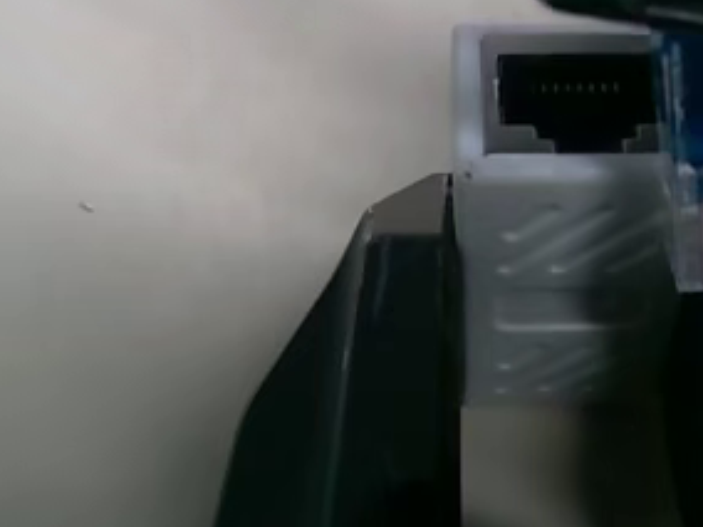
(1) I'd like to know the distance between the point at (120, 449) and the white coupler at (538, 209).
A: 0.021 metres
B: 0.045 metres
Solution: B
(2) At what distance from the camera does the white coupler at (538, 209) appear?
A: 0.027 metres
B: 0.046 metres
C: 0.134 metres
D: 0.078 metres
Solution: D
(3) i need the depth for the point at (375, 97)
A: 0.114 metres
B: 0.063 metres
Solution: A
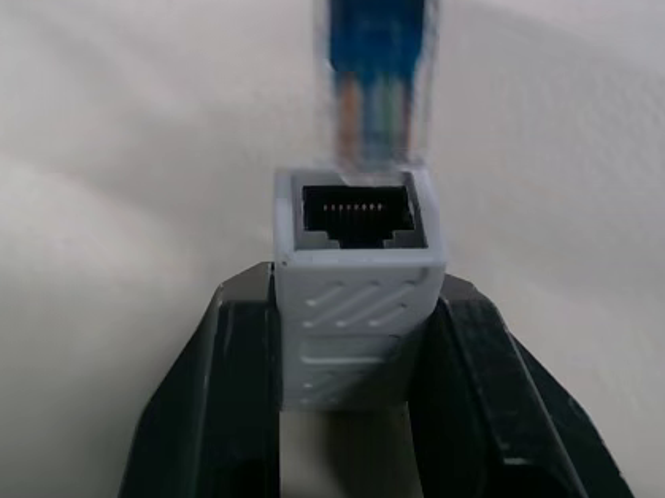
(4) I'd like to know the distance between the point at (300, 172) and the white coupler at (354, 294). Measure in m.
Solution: 0.020 metres
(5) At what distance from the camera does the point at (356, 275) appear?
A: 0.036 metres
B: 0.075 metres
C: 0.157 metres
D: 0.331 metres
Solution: B
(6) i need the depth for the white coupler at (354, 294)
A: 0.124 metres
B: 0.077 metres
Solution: B
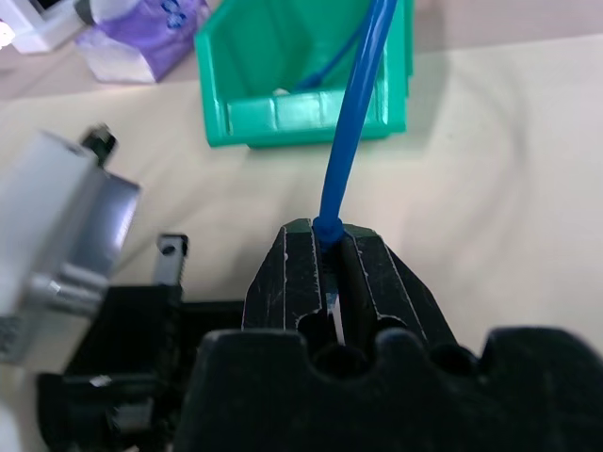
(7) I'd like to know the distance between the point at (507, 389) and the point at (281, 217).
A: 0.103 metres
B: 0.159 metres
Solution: B
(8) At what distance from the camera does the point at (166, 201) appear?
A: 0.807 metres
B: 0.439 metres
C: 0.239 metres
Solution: C
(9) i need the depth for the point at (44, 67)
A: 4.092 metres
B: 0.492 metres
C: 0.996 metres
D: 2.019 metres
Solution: B
